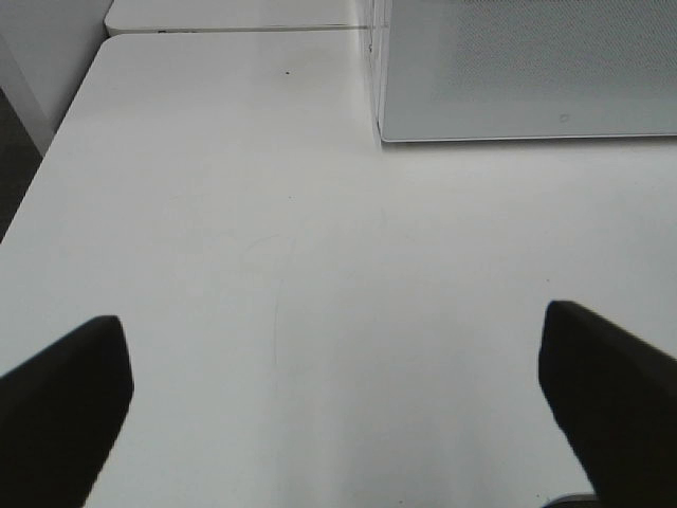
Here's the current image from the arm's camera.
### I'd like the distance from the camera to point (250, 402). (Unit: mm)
Roughly 369 mm.

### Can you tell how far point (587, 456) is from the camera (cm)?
Its depth is about 10.5 cm.

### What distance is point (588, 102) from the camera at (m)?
About 0.497 m.

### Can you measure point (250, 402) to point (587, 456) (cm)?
My estimate is 29.6 cm.

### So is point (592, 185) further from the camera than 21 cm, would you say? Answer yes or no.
Yes

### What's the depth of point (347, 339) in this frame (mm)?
401 mm, roughly.

